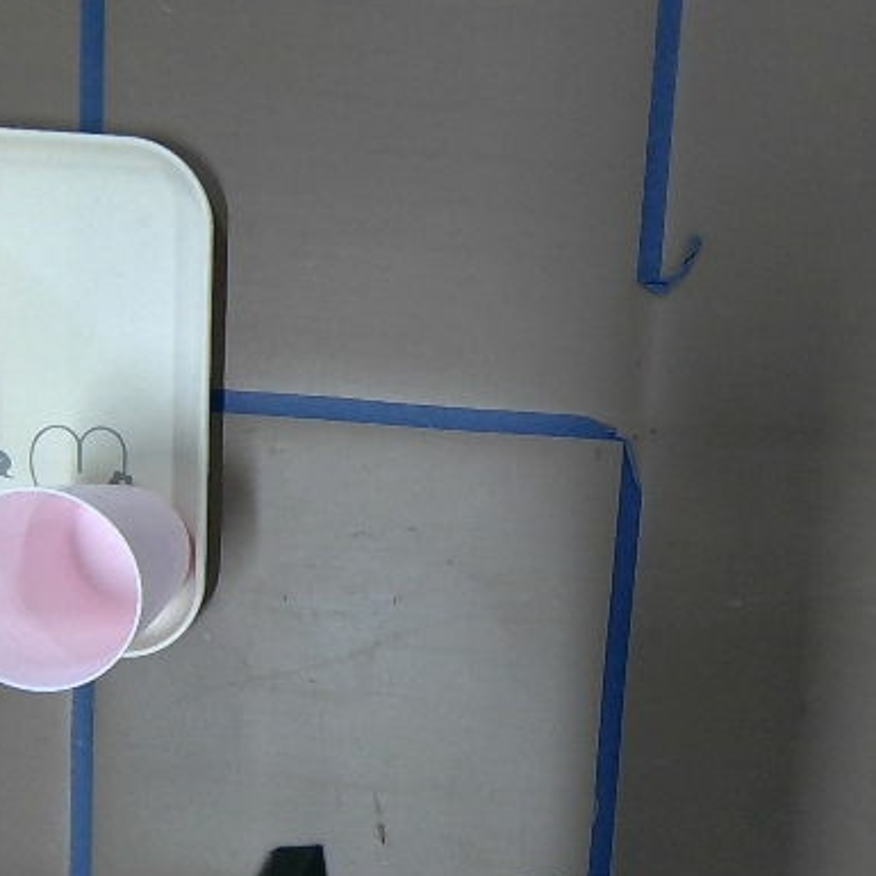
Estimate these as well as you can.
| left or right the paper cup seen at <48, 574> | Left |
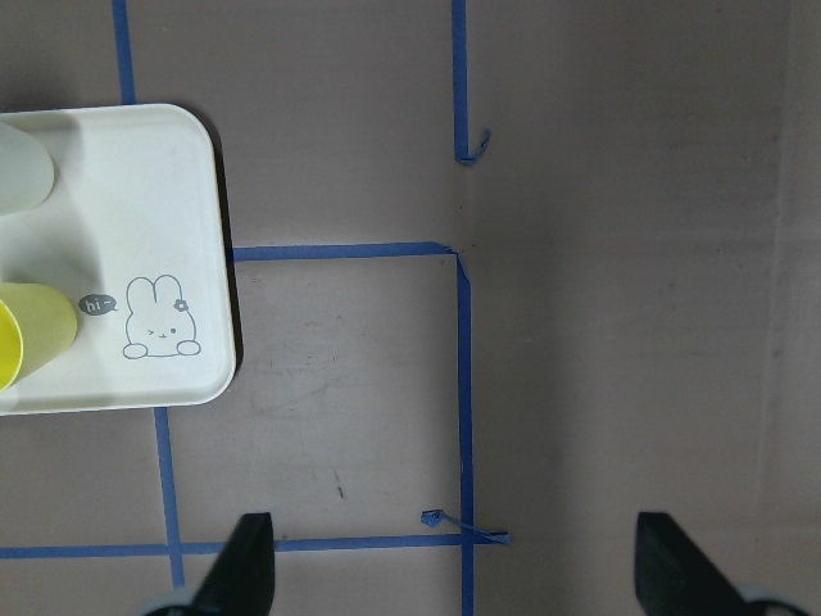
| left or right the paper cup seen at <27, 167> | Left |
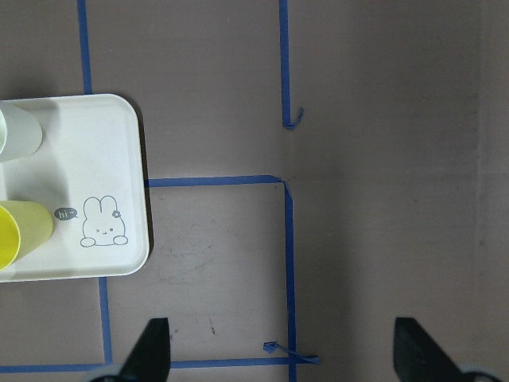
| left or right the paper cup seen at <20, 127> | Left |
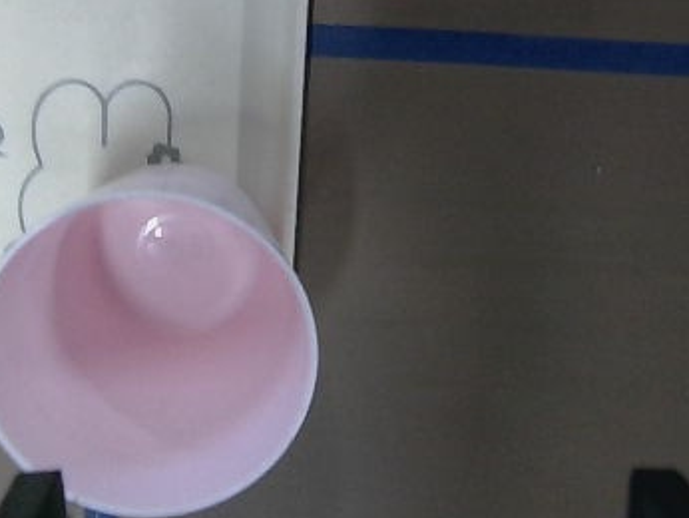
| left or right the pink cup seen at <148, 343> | Left |
